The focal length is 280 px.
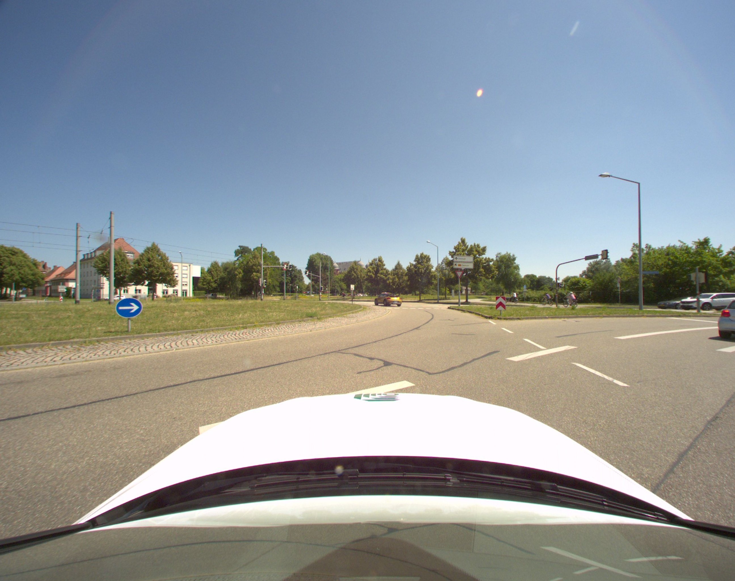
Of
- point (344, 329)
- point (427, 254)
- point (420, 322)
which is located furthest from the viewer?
point (427, 254)

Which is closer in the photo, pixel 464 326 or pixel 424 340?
pixel 424 340

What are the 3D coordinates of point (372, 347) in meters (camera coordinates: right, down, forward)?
(-0.01, 1.55, 7.37)

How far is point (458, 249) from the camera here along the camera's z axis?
4323 centimetres

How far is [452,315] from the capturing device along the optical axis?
1754 centimetres

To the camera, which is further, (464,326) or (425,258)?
(425,258)

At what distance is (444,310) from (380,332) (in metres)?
13.0

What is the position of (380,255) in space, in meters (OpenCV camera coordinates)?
(1.65, -7.00, 58.92)

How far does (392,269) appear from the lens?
6526cm

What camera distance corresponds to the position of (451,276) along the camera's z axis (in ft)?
180

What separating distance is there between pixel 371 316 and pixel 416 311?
6002mm

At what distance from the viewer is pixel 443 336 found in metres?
9.29

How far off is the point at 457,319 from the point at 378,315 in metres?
4.53

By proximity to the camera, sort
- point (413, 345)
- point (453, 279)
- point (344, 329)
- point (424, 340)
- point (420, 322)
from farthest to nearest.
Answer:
point (453, 279) → point (420, 322) → point (344, 329) → point (424, 340) → point (413, 345)

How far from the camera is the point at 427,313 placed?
61.7 feet

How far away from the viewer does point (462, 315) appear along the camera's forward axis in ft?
57.1

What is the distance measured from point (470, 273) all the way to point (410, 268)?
11944 mm

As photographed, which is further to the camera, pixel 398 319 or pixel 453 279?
pixel 453 279

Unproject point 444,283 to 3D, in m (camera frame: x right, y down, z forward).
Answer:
(14.48, -1.00, 55.32)

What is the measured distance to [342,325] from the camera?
38.9 ft

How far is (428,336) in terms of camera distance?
910 centimetres

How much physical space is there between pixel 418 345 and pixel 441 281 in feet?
163

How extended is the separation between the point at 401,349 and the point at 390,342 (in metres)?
0.97
